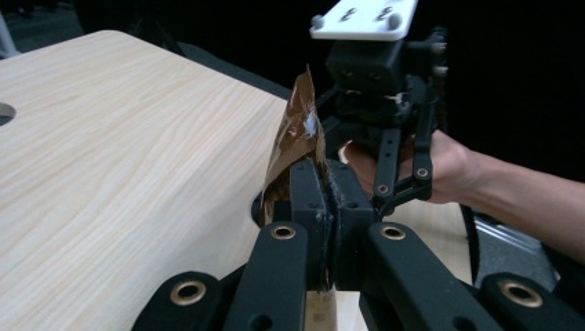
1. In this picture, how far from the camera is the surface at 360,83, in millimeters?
Roughly 203mm.
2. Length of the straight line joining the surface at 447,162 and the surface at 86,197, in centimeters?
The distance is about 30.1cm.
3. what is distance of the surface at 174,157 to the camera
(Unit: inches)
12.6in, roughly.
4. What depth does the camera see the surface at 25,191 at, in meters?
About 0.254m.
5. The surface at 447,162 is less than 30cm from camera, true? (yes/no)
yes
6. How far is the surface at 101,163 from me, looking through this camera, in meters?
I'd say 0.293m.
